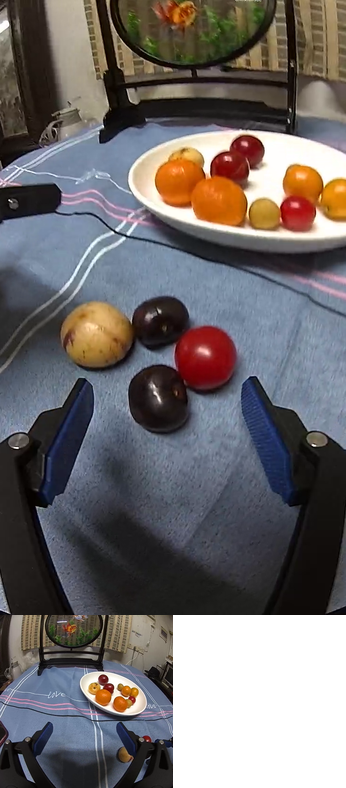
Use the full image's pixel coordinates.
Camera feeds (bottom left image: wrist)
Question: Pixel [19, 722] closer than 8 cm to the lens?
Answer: no

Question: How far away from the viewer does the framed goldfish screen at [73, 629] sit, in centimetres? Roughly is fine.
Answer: Depth: 29 cm.

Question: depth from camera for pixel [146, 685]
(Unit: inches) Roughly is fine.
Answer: 15 in.

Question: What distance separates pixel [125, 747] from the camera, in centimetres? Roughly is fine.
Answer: Depth: 8 cm.

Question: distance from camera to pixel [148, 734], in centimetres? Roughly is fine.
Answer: It's roughly 17 cm from the lens.

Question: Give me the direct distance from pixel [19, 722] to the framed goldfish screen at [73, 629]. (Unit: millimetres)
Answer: Around 457 mm.

